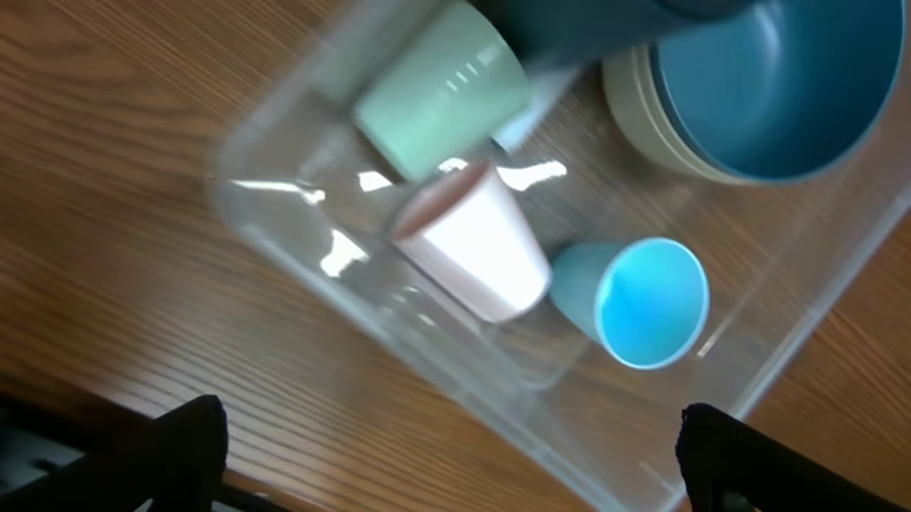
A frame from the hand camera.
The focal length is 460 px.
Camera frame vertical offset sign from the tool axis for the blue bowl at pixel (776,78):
up
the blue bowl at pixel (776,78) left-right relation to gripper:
right
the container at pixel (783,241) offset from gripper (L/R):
right 28.9 centimeters
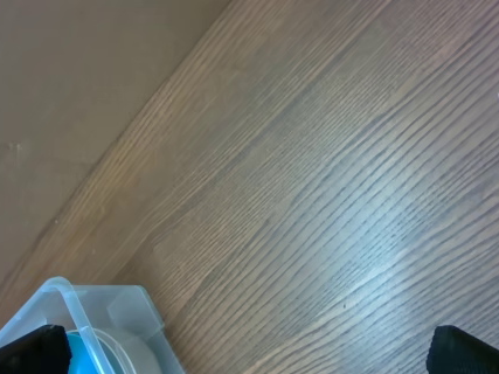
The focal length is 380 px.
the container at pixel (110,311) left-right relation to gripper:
left
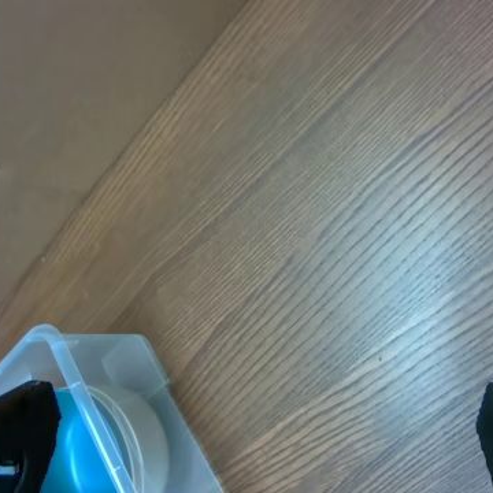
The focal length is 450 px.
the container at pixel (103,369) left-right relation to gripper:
left
